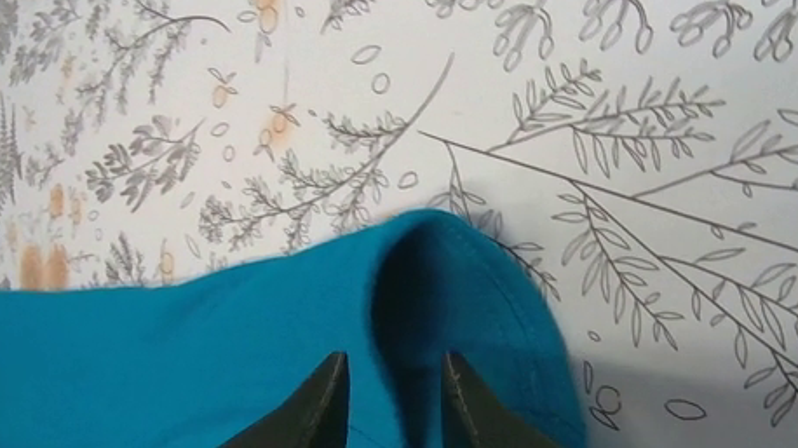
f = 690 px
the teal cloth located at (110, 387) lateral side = Left.
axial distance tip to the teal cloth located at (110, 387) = 8.3 cm.
